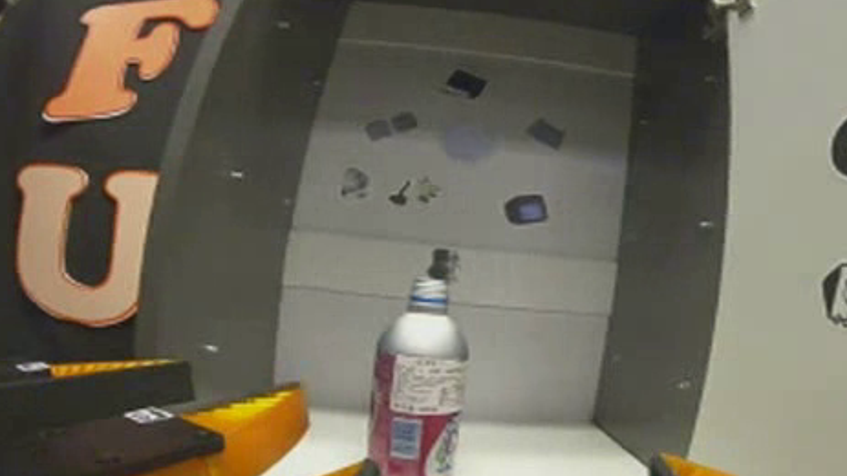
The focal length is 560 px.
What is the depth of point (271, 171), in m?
0.494
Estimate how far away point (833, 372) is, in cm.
26.9
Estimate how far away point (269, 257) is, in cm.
54.6
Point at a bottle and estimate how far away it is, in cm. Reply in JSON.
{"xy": [419, 354], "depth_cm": 41.9}
